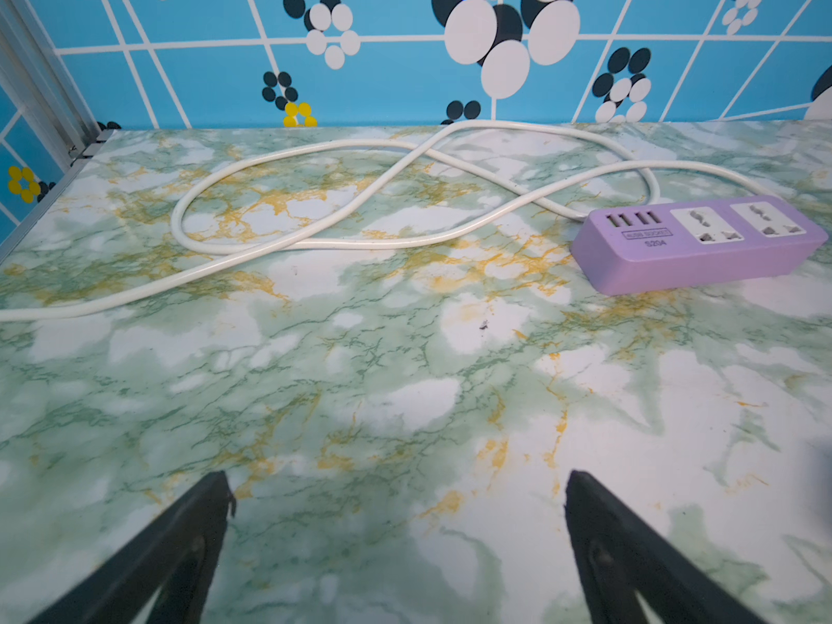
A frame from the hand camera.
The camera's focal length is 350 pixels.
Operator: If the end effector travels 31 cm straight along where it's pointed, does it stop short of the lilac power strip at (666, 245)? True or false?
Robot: False.
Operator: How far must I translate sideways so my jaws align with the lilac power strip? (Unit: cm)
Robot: Right 18.3 cm.
